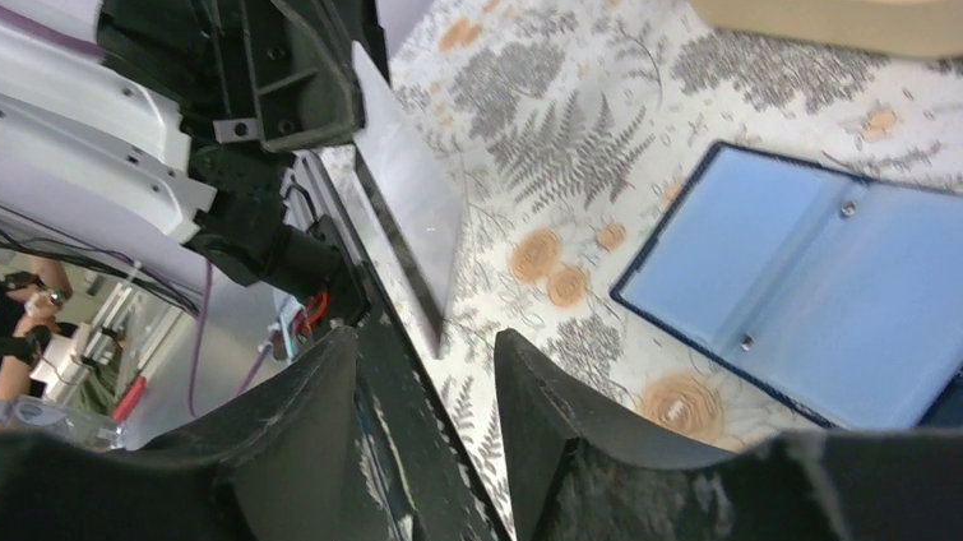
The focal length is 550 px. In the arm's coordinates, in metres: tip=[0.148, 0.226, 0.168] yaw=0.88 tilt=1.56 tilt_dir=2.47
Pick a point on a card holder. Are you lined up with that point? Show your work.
Card holder: pixel (795, 271)
Going straight down, the gripper lands at: (698, 476)
Gap right in the image ~ 0.069 m
Gap up in the image ~ 0.070 m
Image right, in the arm's axes = (cos(yaw), sin(yaw)) = (cos(0.88), sin(0.88)) = (0.637, 0.771)
Image up, in the arm's axes = (-sin(yaw), cos(yaw)) = (-0.771, 0.637)
Move = gap right * image right + gap up * image up = 0.069 * (0.637, 0.771) + 0.070 * (-0.771, 0.637) = (-0.010, 0.098) m
Goal = tip + move = (0.148, 0.226) + (-0.010, 0.098) = (0.138, 0.324) m
Distance to move = sqrt((-0.010)**2 + 0.098**2) = 0.099 m
Lined up (within 0.02 m)? 0.099 >= 0.02, so no
